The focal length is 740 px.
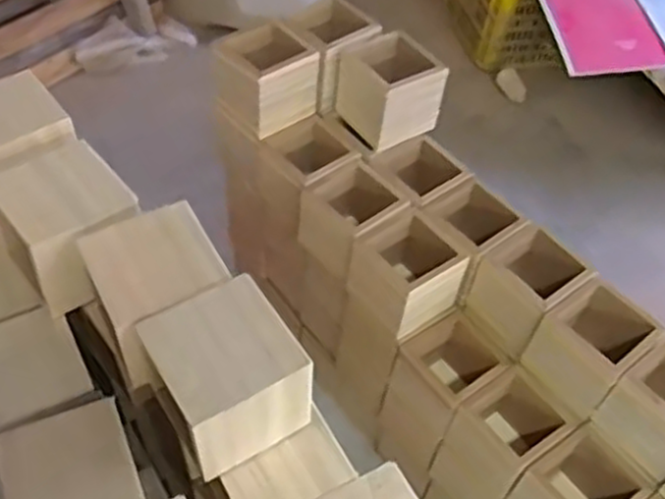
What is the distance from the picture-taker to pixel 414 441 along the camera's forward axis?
37.50 inches

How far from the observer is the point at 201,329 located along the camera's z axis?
0.499 m

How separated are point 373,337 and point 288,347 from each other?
1.300ft

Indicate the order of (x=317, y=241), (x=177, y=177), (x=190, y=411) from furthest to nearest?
(x=177, y=177)
(x=317, y=241)
(x=190, y=411)

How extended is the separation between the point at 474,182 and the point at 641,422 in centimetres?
32.6

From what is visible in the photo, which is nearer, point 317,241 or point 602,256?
point 317,241

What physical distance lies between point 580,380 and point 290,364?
15.85 inches

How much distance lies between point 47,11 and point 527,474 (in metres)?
2.016

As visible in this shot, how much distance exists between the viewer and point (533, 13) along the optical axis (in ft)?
7.807

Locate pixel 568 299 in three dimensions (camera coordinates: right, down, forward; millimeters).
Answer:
(243, 52, 775)

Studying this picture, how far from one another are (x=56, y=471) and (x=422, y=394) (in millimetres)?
475

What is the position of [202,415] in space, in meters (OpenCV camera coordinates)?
(-0.081, 0.104, 0.459)

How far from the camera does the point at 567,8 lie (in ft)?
7.428

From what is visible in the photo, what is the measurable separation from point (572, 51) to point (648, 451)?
1.629 meters

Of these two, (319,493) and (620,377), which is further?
(620,377)

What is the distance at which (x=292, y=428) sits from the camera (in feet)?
1.786

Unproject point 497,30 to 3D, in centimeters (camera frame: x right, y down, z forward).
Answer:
(53.1, -70.4, 244.3)

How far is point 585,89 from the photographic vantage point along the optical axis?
2.207 m

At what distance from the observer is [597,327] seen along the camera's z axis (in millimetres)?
826

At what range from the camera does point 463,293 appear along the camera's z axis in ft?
2.819

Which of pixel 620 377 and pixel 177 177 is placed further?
pixel 177 177

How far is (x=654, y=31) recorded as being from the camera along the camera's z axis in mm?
2190

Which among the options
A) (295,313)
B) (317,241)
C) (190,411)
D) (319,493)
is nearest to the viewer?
(190,411)
